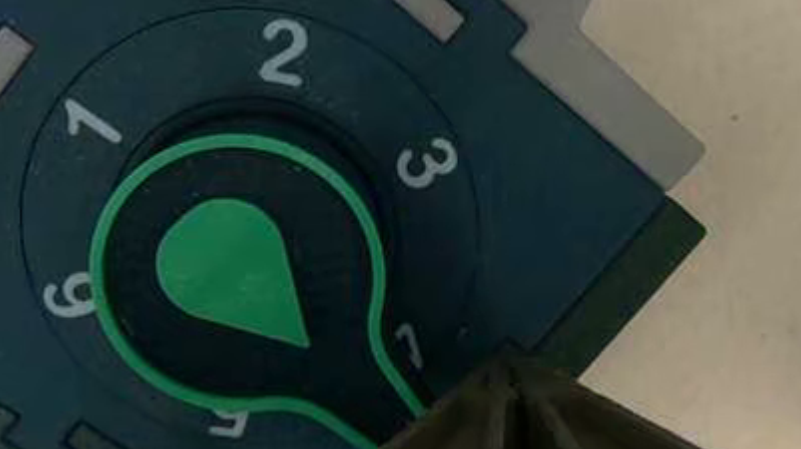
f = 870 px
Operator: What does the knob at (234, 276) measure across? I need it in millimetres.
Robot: About 42 mm
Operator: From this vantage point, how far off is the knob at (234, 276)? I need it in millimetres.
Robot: About 125 mm
